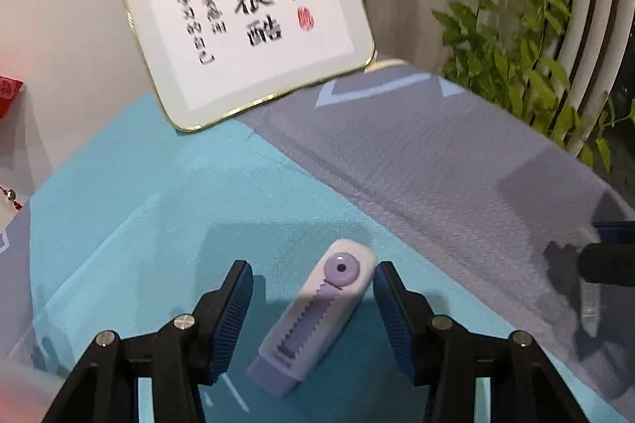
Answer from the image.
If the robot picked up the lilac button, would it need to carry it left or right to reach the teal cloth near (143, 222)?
Left
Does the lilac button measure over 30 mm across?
Nope
